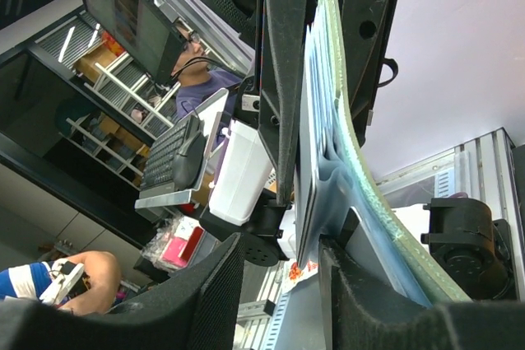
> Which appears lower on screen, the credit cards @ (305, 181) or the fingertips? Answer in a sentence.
In the picture, the fingertips appear lower than the credit cards @ (305, 181).
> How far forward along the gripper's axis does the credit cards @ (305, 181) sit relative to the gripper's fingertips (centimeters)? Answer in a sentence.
Ignoring sideways offset, the credit cards @ (305, 181) is ahead of the fingertips along the gripper's pointing direction by 0.9 cm.
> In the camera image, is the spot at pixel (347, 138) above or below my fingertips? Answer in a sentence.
In the camera image, the spot at pixel (347, 138) is above the fingertips.
